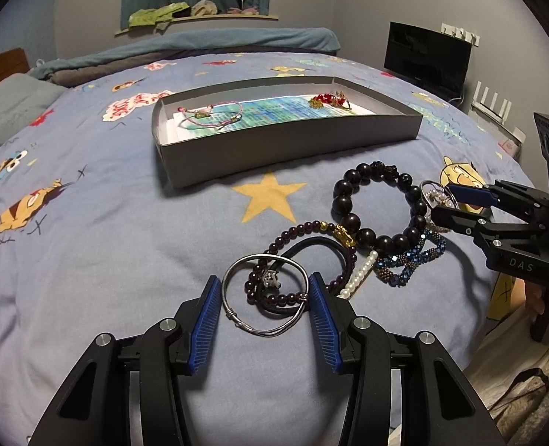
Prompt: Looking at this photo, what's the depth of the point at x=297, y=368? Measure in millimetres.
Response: About 93 millimetres from the camera.

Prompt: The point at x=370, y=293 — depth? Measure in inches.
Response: 4.9 inches or so.

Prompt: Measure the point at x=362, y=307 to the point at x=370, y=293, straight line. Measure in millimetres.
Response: About 11 millimetres, straight-line.

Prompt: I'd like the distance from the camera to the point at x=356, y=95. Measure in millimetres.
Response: That's 308 millimetres.

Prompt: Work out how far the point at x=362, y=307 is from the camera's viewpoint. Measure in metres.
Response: Its depth is about 0.118 metres.

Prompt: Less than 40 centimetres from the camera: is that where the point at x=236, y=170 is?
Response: Yes.

